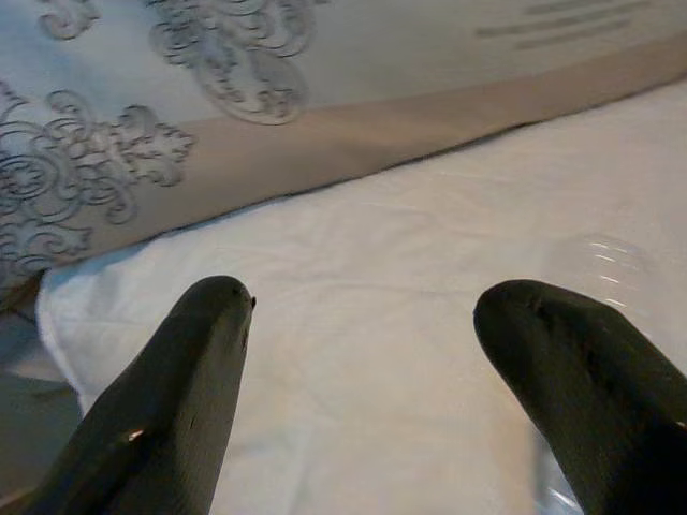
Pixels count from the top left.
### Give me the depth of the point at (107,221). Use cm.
About 36.6 cm.

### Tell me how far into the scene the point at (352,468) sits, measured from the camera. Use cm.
About 25.3 cm.

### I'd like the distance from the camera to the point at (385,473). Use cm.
About 24.9 cm.

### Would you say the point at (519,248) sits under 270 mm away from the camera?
No.

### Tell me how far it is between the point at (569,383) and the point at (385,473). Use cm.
About 20.4 cm.

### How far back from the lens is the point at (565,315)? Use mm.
About 77 mm.

